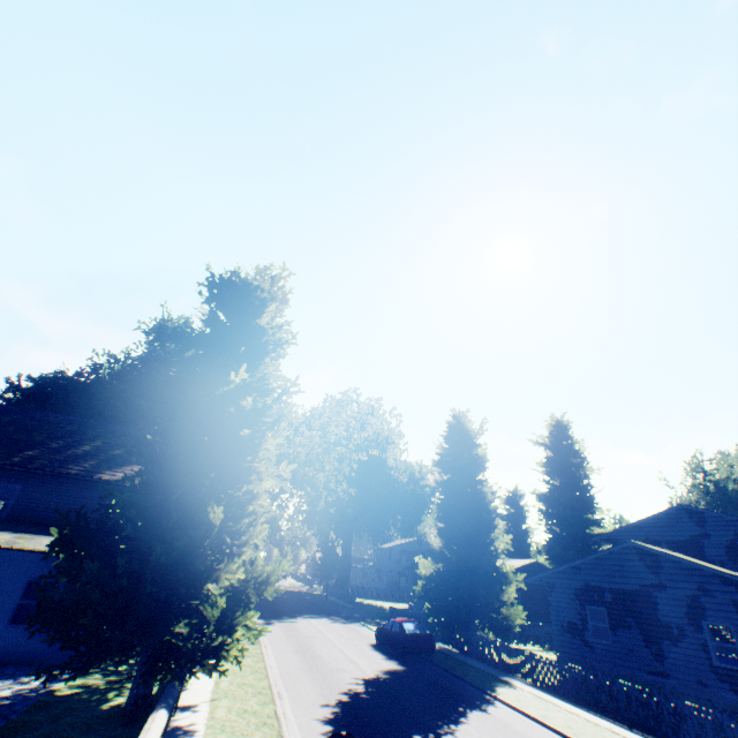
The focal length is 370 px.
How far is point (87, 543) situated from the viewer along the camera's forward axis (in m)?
10.4

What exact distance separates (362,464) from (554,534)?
25.5m

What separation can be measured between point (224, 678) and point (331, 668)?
533cm

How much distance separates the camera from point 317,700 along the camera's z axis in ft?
40.9

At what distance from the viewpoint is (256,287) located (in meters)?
16.3

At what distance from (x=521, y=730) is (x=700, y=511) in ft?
73.1

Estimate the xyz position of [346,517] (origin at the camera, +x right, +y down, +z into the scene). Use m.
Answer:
(-3.66, 24.13, 60.09)

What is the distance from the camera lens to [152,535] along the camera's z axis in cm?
1151

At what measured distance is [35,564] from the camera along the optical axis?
14.1m

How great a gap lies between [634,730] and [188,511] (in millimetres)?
16716

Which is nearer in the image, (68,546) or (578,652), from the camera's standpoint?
(68,546)

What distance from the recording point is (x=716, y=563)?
23.7m

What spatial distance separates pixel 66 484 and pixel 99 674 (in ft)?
34.7

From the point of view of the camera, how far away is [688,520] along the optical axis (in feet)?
83.6

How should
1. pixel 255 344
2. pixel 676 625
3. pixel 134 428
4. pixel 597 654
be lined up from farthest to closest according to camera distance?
1. pixel 134 428
2. pixel 597 654
3. pixel 676 625
4. pixel 255 344

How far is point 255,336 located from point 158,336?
29.6 metres

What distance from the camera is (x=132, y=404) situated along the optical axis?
29734 mm

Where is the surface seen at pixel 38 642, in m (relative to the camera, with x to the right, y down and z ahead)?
(-11.86, 9.83, 13.25)

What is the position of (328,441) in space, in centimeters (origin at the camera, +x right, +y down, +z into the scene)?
(-324, 570, 2920)

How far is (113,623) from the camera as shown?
9.30 meters

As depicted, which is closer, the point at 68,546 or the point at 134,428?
the point at 68,546

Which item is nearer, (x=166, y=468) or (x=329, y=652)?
(x=166, y=468)

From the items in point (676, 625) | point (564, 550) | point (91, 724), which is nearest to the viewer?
point (91, 724)
